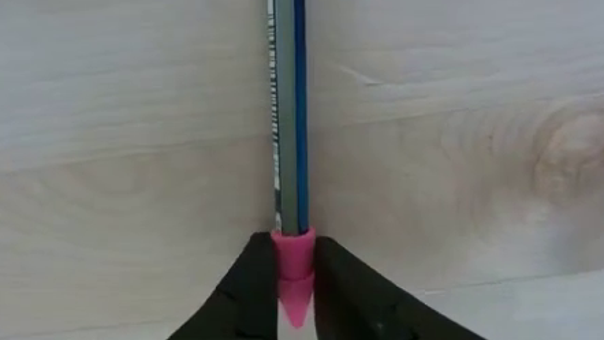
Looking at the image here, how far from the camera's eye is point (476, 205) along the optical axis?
0.110 metres

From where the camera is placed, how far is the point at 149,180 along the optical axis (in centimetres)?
10.1

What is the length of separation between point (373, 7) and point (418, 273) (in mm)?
65

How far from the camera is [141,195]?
4.02 inches

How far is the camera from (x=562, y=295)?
4.69 inches

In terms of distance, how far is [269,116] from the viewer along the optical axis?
0.324 feet

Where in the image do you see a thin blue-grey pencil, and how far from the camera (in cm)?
(289, 83), 9.3 cm

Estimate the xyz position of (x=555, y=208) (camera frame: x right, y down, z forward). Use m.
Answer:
(0.060, 0.009, 0.111)

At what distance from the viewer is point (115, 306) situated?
0.111 meters

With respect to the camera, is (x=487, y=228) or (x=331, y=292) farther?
(x=487, y=228)

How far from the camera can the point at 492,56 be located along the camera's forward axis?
0.099 metres

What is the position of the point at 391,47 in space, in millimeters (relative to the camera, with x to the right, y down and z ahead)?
(18, -26, 97)

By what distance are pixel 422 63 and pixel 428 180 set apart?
0.088ft

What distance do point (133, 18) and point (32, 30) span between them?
2.2 centimetres

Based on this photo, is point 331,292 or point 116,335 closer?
point 331,292

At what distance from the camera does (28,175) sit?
98 millimetres

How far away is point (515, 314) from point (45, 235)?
0.401 feet

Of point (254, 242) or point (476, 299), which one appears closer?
point (254, 242)
